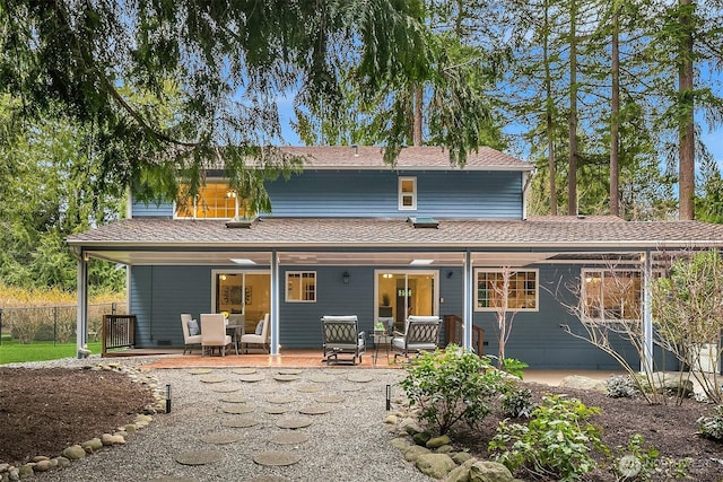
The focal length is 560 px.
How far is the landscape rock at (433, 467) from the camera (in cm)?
491.8
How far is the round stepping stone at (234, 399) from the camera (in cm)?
770.7
